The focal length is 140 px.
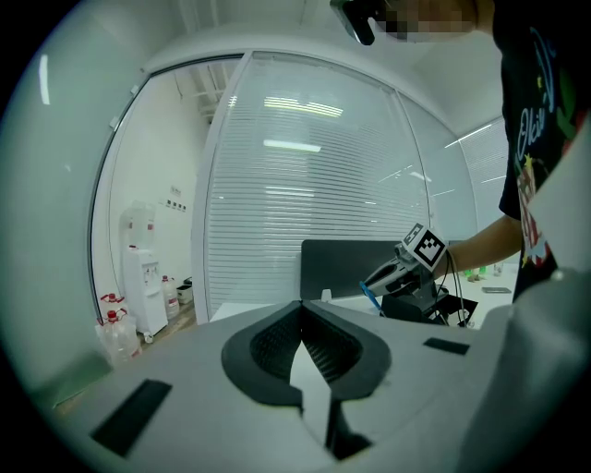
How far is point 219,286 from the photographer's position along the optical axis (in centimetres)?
48.0

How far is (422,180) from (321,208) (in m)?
0.794

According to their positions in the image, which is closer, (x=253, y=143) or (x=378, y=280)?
(x=378, y=280)

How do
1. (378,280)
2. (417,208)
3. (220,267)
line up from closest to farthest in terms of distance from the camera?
(378,280) → (220,267) → (417,208)

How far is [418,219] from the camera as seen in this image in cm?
68.9

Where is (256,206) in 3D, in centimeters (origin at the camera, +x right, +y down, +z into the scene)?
(-16.2, -10.5, 52.1)

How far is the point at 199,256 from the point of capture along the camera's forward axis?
18.13 inches

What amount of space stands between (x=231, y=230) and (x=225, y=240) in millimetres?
44

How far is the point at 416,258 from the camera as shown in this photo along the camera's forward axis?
0.680ft

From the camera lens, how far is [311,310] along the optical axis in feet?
0.298

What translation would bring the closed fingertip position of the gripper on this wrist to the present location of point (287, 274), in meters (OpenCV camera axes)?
(-0.049, 0.108, 0.421)

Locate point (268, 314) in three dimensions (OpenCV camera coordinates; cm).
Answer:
(-1.9, 5.2, 8.2)

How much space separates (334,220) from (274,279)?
1.135 ft

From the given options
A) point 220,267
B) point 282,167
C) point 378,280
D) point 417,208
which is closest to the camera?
point 378,280

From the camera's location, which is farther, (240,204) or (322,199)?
(322,199)

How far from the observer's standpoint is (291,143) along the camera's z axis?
1.844 ft

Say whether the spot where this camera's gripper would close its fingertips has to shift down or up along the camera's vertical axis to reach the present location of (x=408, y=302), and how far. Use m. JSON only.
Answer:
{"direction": "down", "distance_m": 0.147}

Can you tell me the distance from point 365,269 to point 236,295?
541mm

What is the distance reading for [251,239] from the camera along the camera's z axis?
513 millimetres

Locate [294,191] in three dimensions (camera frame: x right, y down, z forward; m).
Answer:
(-0.016, -0.171, 0.553)

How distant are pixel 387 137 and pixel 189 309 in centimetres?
270.1

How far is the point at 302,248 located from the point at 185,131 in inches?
103.14

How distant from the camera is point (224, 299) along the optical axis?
481 millimetres

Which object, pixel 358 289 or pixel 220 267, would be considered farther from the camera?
pixel 358 289

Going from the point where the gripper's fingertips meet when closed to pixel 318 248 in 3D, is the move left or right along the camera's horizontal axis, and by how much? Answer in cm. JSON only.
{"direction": "right", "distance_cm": 6.8}

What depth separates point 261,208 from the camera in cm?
52.5

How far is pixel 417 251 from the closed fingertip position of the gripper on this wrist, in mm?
232
